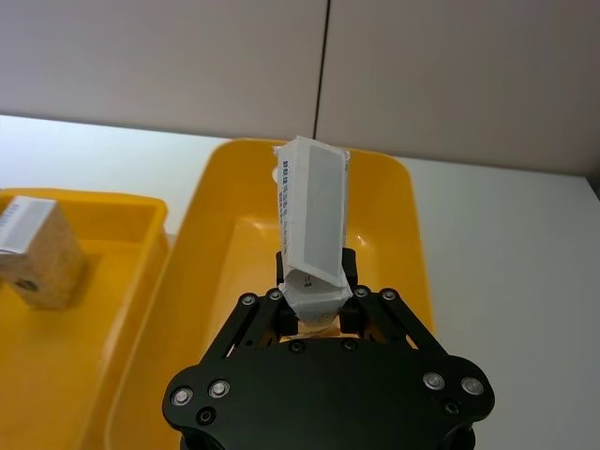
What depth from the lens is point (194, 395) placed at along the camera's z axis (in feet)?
0.357

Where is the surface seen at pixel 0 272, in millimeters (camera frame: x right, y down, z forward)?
(-252, 40, 305)

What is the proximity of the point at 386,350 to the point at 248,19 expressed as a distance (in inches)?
15.97

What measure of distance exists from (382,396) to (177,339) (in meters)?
0.243

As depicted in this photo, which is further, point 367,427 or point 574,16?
point 574,16

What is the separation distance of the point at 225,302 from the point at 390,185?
0.213 m

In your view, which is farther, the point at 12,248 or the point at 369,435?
the point at 12,248

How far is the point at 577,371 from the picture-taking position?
1.253ft

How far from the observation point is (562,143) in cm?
47.0

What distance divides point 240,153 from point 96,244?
0.196 meters

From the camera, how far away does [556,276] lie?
17.95 inches

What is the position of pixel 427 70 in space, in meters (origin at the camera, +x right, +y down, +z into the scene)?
(0.145, -0.178, 0.425)

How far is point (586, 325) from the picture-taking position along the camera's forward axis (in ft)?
1.361

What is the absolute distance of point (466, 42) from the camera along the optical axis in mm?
394

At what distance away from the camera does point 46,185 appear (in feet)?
1.518

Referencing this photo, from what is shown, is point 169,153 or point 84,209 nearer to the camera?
point 84,209

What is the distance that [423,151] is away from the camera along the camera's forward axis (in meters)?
0.519

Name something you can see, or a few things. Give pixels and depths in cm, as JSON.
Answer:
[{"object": "cream box", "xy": [313, 212], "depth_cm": 14.6}]
